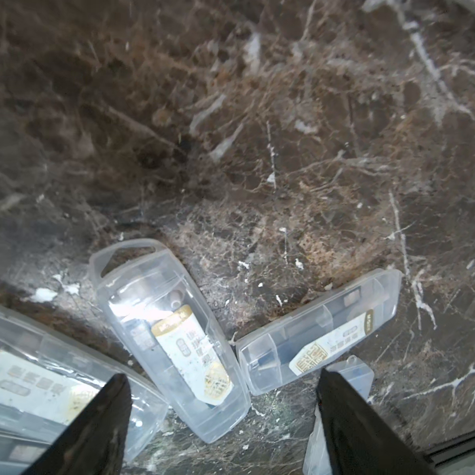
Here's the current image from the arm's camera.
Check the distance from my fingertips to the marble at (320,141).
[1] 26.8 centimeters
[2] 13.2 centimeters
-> 2
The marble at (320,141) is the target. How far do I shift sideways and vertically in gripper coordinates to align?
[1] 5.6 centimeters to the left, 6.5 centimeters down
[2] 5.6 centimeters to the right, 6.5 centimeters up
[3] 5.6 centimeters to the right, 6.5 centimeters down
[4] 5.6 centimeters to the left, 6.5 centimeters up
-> 2
